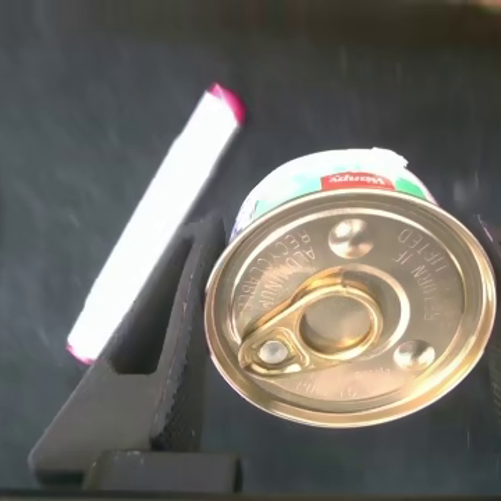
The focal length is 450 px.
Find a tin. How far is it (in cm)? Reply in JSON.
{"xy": [350, 313], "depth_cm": 11.2}
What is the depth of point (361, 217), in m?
0.10
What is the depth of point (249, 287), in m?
0.11
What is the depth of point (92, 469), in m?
0.07
